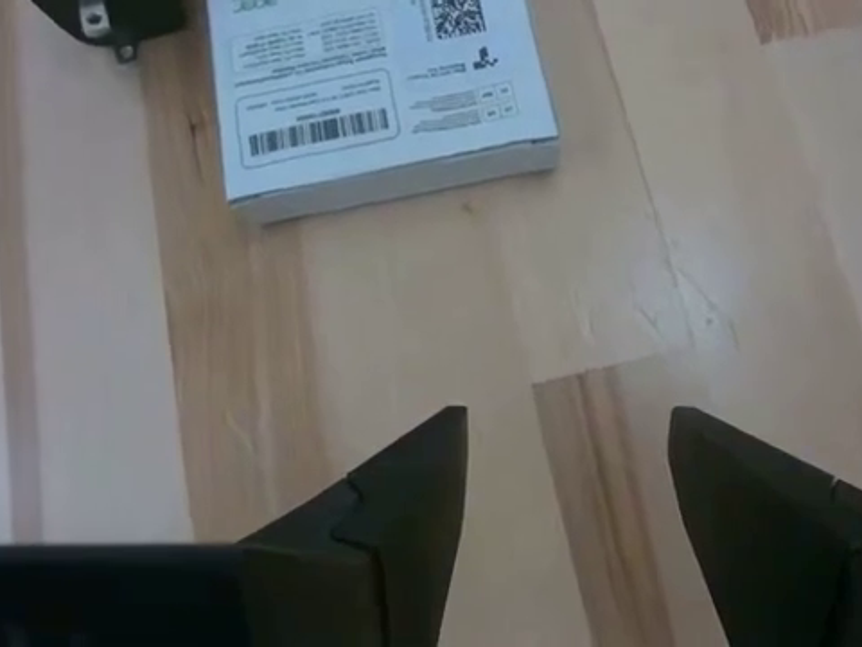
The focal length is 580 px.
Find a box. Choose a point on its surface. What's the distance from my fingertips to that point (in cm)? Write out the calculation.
Where the fingertips would meet: at (572, 428), depth ≈ 10.9 cm
Box: at (383, 96), depth ≈ 14.9 cm
Forward = object depth − fingertip depth = 14.9 − 10.9 = 4.0 cm
Right of the fingertips ≈ -4.5 cm
Down from the fingertips ≈ -7.8 cm
Distance = √(forward² + right² + down²) = √(4.0² + (-4.5)² + (-7.8)²) = 9.9 cm
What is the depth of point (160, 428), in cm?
15.0
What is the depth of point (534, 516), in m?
0.144
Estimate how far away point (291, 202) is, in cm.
15.2
